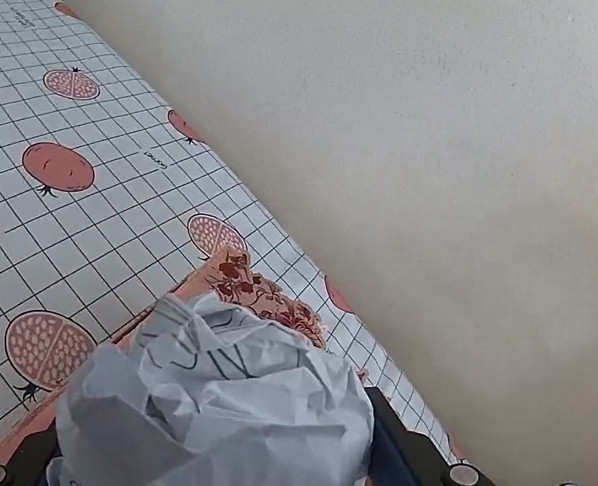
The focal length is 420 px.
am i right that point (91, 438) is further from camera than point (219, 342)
Nope.

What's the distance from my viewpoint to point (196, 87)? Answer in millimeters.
Its depth is about 555 millimeters.

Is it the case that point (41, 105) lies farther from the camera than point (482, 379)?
Nope.

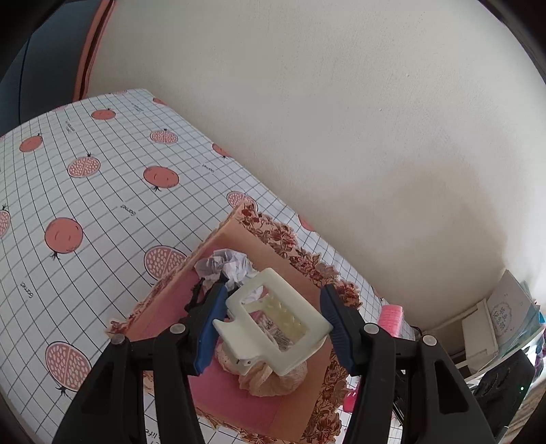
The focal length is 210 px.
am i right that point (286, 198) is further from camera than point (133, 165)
Yep.

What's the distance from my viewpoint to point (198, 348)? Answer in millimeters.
Its depth is about 70 millimeters.

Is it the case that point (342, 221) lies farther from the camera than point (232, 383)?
Yep.

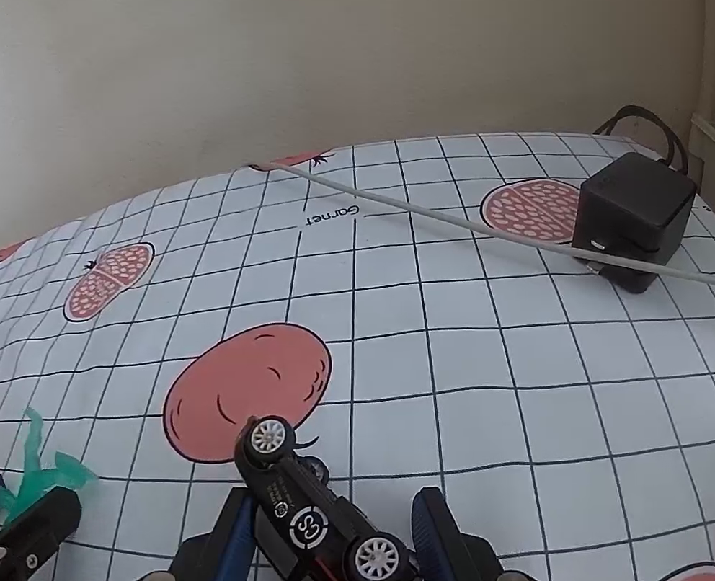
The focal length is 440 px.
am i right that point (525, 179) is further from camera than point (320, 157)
Nope.

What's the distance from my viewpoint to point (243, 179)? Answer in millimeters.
Its depth is about 298 millimeters.

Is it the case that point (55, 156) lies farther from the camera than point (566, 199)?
Yep.

